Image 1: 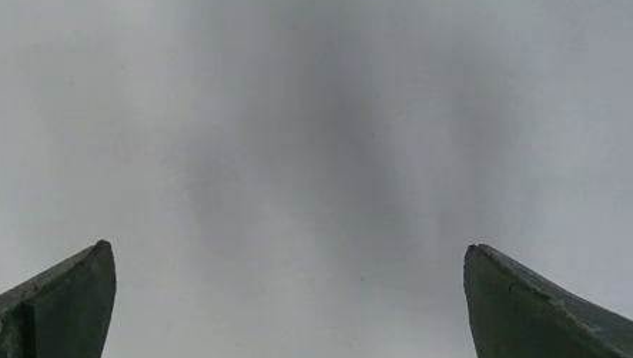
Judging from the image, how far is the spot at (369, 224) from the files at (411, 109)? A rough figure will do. My estimate is 4 cm.
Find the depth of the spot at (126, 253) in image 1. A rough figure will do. It's 20 cm away.
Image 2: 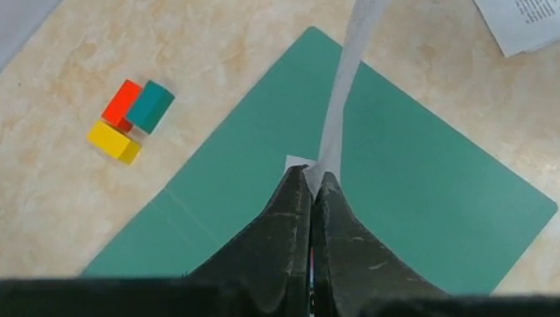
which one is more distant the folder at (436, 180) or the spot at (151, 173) The spot at (151, 173).
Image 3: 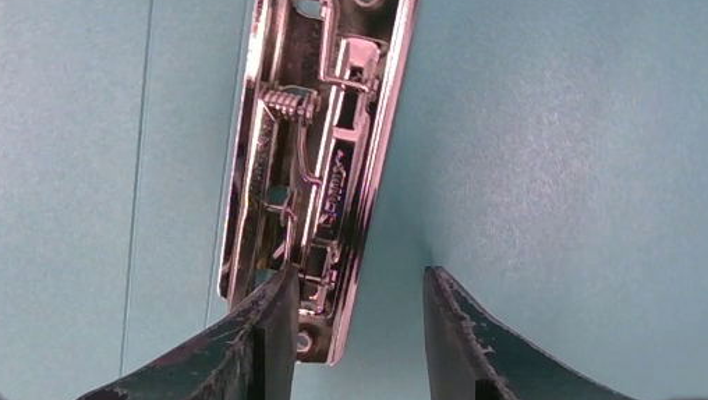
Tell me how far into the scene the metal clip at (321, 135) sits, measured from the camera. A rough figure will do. The metal clip at (321, 135) sits about 14 cm away.
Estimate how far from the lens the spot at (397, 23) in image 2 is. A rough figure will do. 56 cm, roughly.
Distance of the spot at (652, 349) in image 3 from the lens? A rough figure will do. Approximately 16 cm.
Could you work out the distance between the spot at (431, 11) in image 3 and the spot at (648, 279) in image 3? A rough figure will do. About 9 cm.
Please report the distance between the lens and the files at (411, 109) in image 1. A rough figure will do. It's roughly 17 cm from the lens.
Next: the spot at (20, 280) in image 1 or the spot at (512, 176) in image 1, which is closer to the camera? I'd say the spot at (512, 176) in image 1.
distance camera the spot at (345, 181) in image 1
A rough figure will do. Depth: 18 cm.
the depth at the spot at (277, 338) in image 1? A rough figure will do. Around 20 cm.
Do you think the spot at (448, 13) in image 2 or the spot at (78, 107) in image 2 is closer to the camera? The spot at (448, 13) in image 2 is the nearer one.
